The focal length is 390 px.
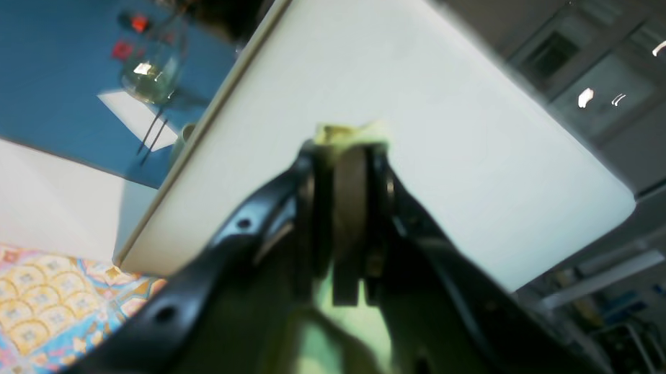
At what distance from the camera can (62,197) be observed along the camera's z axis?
490 millimetres

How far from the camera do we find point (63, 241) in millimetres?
454

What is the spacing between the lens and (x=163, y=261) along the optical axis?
0.482 meters

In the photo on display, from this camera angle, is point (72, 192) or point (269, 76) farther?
point (72, 192)

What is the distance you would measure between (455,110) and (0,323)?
0.480 m

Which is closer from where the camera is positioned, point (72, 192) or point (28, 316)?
point (28, 316)

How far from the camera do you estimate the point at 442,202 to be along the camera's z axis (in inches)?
17.85

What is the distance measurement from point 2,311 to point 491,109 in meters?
0.514

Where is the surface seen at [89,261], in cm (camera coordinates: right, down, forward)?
(-28.0, 8.6, 45.5)

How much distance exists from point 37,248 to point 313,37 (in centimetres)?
37.5

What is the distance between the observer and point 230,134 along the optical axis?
0.392 metres

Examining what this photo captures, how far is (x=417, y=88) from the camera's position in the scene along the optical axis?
1.227 feet

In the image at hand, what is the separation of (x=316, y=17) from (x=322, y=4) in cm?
1.2

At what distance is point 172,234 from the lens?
18.10 inches

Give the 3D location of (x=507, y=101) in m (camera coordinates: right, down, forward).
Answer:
(0.174, -0.085, 0.386)

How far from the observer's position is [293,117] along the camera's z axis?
15.06 inches

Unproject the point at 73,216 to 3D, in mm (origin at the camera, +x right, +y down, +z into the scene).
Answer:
(-316, 36, 481)

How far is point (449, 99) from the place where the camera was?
15.01 inches

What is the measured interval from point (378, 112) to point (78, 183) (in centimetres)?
40.4

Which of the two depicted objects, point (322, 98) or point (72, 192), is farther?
point (72, 192)

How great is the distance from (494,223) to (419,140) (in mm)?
163
